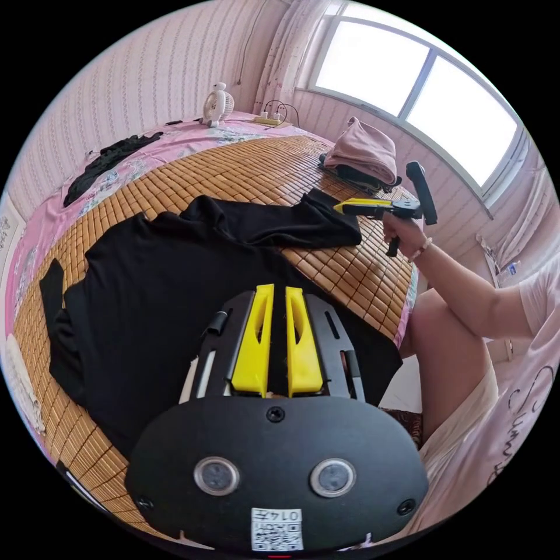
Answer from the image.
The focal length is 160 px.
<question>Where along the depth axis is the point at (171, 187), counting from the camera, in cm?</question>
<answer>38.2 centimeters</answer>
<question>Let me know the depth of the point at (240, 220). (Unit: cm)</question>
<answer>35.3 centimeters</answer>
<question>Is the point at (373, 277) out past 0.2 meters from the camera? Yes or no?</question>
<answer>yes</answer>
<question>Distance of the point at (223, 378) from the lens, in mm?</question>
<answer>60 millimeters</answer>
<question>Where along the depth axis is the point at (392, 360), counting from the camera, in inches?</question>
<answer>10.9 inches</answer>
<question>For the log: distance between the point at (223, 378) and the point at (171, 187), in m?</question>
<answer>0.562 meters</answer>
